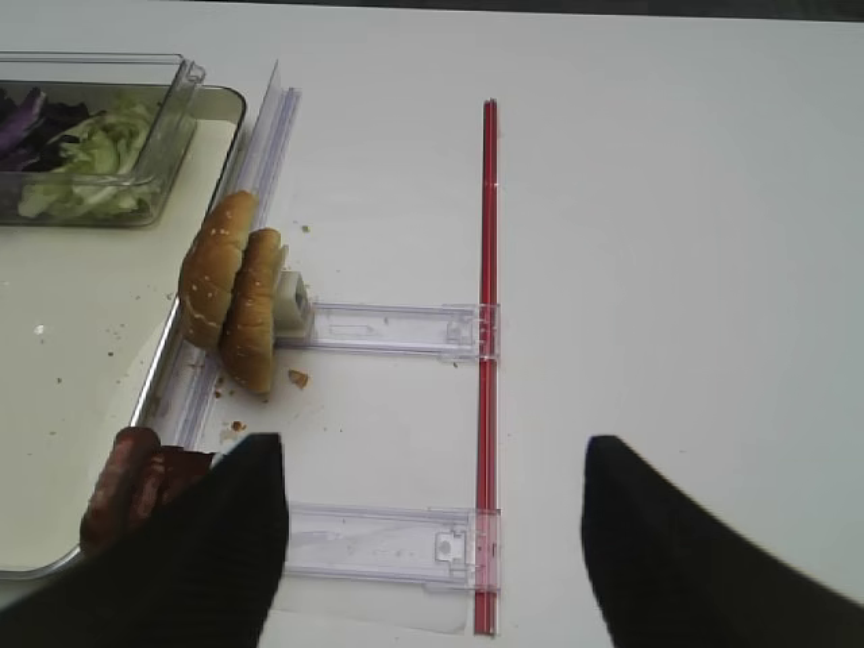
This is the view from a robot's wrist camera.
Q: By how much should the gripper move forward to bring its tips level with the upright meat patties @ (134, 489)? In centimeters, please. No need to be exact. Use a full sentence.
A: The forward distance from the fingertips along the tool axis to the upright meat patties @ (134, 489) is 13 cm.
Q: If I want the fingers aimed exactly at the upright meat patties @ (134, 489), how do I shift them without going forward? In centimeters, please. No need to be exact. Use a full sentence.
A: Along its own axes, the gripper should go toward the upright meat patties @ (134, 489) by 13 cm left and 10 cm down.
